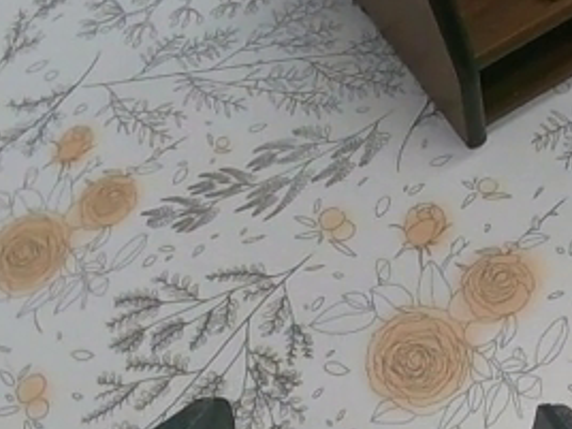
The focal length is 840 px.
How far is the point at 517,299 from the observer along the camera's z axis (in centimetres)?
30.2

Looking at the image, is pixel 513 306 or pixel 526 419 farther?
pixel 513 306

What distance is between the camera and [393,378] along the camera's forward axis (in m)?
0.301

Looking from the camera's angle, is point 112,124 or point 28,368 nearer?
point 28,368

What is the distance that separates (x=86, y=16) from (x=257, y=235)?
170 mm

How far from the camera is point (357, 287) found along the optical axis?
32.5cm

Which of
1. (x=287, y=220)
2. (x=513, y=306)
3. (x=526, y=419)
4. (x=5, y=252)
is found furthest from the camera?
(x=5, y=252)

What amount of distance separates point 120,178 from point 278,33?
0.326ft

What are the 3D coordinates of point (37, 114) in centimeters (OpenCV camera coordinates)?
(-11.7, -4.6, 42.3)

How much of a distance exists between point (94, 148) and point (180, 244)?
0.073m

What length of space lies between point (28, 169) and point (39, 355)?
9.6 centimetres

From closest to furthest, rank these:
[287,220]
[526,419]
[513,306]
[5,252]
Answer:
[526,419] < [513,306] < [287,220] < [5,252]

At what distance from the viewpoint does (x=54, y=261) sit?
1.229ft

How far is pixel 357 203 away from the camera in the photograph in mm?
344

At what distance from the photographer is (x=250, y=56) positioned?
15.87 inches

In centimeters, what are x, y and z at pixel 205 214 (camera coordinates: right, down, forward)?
(-3.3, 0.1, 36.4)

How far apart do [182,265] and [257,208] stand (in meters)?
0.039

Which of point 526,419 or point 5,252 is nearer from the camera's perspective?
point 526,419

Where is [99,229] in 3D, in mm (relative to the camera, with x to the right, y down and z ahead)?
(-80, 8, 376)

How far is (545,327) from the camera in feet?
0.962

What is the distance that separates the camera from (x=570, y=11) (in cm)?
31.0

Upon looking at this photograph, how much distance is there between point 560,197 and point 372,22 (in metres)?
0.127

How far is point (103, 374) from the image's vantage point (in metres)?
0.338
